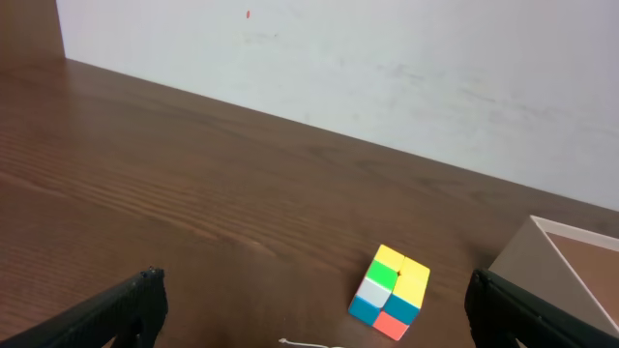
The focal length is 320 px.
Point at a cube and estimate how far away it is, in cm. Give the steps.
Location: (385, 305)
Edge pixels: (374, 327), (409, 259)
Span in the image = sqrt((409 - 374)^2 + (327 - 259)^2) = 76 px
Physical span: about 6.7 cm
Distance from the camera = focal length * physical span / span in the image = 320 * 6.7 / 76 = 28.2 cm
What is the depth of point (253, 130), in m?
0.551
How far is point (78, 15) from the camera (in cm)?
58.8
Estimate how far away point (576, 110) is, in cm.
53.9
